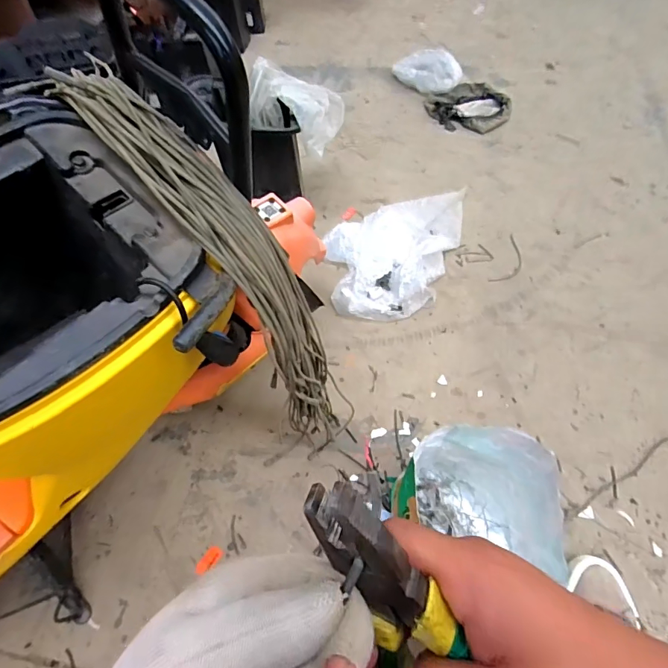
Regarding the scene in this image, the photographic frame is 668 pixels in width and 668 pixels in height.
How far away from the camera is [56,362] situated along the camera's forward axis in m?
0.38

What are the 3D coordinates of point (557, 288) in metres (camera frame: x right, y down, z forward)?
(0.541, -0.109, 1.066)

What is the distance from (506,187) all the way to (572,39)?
109.8cm

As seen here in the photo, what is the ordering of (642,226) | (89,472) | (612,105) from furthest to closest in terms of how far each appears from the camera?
(612,105), (642,226), (89,472)

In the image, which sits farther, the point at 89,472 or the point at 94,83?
the point at 89,472

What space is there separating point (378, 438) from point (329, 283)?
42.5 centimetres

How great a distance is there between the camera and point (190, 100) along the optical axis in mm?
419

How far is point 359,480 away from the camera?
83.6cm

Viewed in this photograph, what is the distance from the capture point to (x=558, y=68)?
1.71 m

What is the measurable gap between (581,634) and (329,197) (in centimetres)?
130.0

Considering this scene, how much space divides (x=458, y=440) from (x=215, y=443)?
0.50 metres

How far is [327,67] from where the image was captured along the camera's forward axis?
183.8 centimetres

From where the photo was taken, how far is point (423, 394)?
0.94 meters

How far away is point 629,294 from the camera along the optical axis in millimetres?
1027

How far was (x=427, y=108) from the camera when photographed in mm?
1600

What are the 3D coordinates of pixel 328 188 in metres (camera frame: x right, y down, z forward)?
(-0.017, -0.451, 1.367)

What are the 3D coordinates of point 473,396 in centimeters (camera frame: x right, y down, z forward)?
(29.2, 13.3, 92.6)

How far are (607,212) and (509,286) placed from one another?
40.0 centimetres

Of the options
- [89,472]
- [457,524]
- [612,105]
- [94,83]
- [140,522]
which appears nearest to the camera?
[94,83]

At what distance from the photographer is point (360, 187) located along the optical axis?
137.9cm

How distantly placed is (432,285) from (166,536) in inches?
31.77

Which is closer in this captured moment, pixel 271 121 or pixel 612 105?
pixel 271 121
